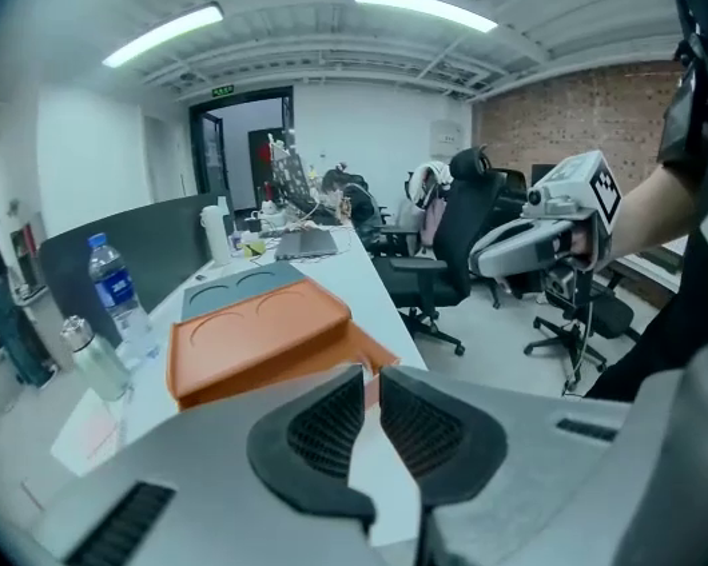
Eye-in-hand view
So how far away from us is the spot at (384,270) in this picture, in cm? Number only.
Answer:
111.0
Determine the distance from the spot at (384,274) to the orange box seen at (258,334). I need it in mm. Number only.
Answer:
873
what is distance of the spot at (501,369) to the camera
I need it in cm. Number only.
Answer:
104.7
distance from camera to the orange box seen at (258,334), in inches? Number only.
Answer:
9.8
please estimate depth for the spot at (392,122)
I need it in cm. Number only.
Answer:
281.7
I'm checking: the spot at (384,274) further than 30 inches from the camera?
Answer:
yes
